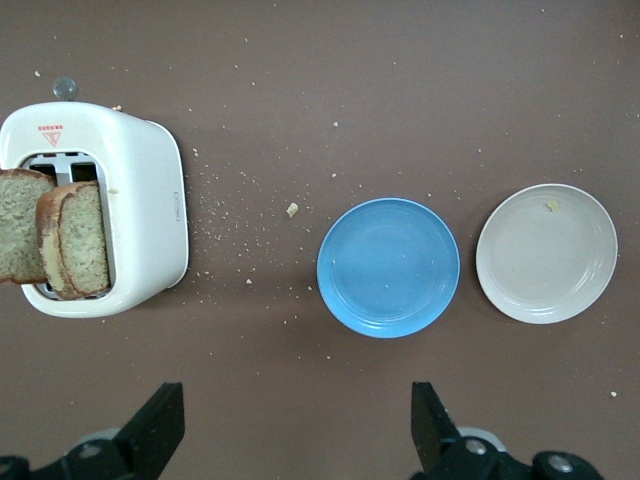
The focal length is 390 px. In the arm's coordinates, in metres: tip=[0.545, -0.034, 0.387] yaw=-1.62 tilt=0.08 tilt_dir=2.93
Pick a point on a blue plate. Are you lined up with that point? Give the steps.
Blue plate: at (387, 257)
Spot straight below the gripper: (319, 242)
Offset right in the picture ≈ 0.096 m
Offset up in the picture ≈ -0.022 m
Picture right, in the arm's axes = (cos(yaw), sin(yaw)) = (cos(-1.62), sin(-1.62)) = (-0.049, -0.999)
Picture up, in the arm's axes = (-sin(yaw), cos(yaw)) = (0.999, -0.049)
Move = offset right × picture right + offset up × picture up = 0.096 × (-0.049, -0.999) + (-0.022) × (0.999, -0.049) = (-0.027, -0.095) m
Target = tip + move = (0.545, -0.034) + (-0.027, -0.095) = (0.518, -0.129) m
Distance to move = √((-0.027)² + (-0.095)²) = 0.099 m
Lined up (within 0.02 m)? 0.099 ≥ 0.02, so no
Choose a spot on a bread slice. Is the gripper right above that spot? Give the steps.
Bread slice: at (23, 185)
Spot straight below the gripper: (319, 242)
Offset right in the picture ≈ -0.271 m
Offset up in the picture ≈ 0.089 m
Picture right, in the arm's axes = (cos(yaw), sin(yaw)) = (cos(-1.62), sin(-1.62)) = (-0.049, -0.999)
Picture up, in the arm's axes = (-sin(yaw), cos(yaw)) = (0.999, -0.049)
Move = offset right × picture right + offset up × picture up = -0.271 × (-0.049, -0.999) + 0.089 × (0.999, -0.049) = (0.102, 0.266) m
Target = tip + move = (0.545, -0.034) + (0.102, 0.266) = (0.647, 0.232) m
Distance to move = √(0.102² + 0.266²) = 0.285 m
Lined up (within 0.02 m)? 0.285 ≥ 0.02, so no
